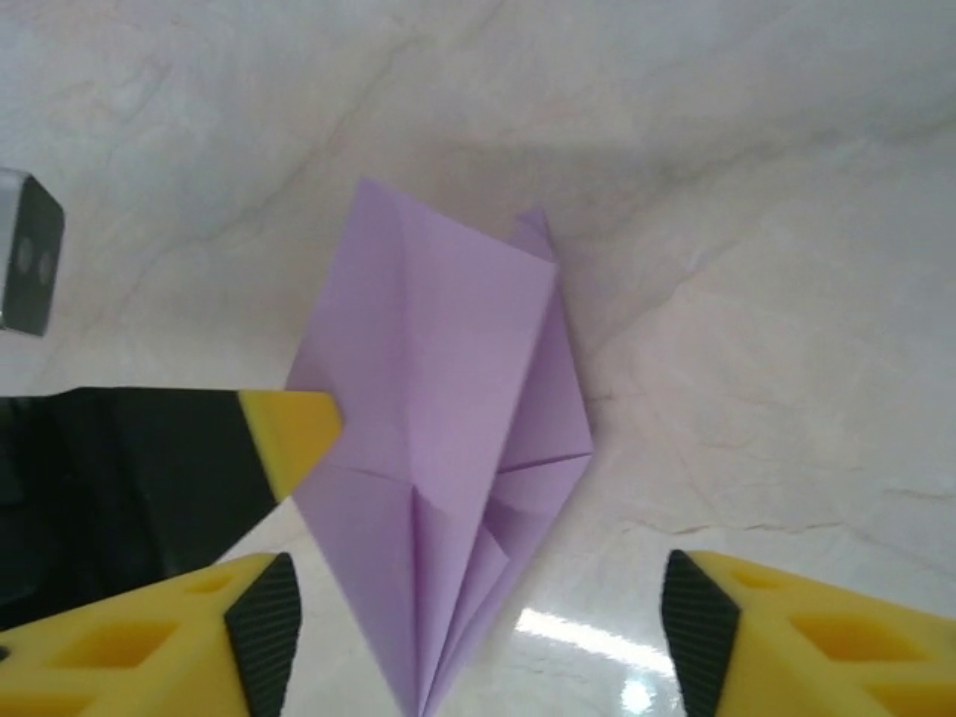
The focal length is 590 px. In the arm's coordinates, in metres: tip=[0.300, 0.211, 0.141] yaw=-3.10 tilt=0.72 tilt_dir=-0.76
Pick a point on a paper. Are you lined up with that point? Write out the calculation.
Paper: at (436, 339)
Where the gripper would land, going straight down: (677, 470)
Error right in the image ~ -0.066 m
Error up in the image ~ 0.047 m
Image right, in the arm's axes = (cos(yaw), sin(yaw)) = (cos(-3.10), sin(-3.10)) = (-0.999, -0.042)
Image up, in the arm's axes = (-sin(yaw), cos(yaw)) = (0.042, -0.999)
Move = error right * image right + error up * image up = -0.066 * (-0.999, -0.042) + 0.047 * (0.042, -0.999) = (0.068, -0.044) m
Goal = tip + move = (0.300, 0.211) + (0.068, -0.044) = (0.368, 0.167) m
Distance to move = sqrt(0.068**2 + (-0.044)**2) = 0.081 m
Lined up (within 0.02 m)? 0.081 >= 0.02, so no
